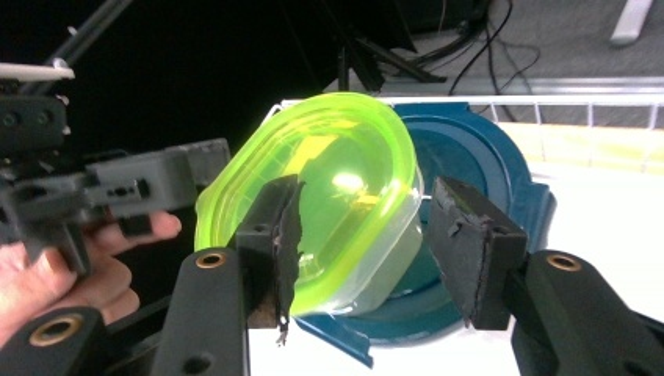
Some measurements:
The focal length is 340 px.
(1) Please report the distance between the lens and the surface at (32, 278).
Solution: 17.5 centimeters
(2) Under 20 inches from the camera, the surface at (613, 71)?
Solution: nope
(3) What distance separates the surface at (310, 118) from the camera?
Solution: 16.7 centimeters
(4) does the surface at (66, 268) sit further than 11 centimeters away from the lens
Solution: yep
